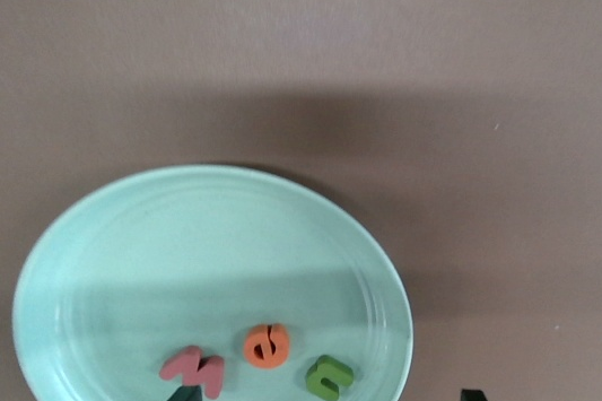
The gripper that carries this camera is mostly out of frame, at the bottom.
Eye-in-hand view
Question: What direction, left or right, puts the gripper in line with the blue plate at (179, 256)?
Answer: left

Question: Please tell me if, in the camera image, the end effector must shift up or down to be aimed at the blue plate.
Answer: up

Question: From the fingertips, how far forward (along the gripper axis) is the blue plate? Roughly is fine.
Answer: around 0.07 m

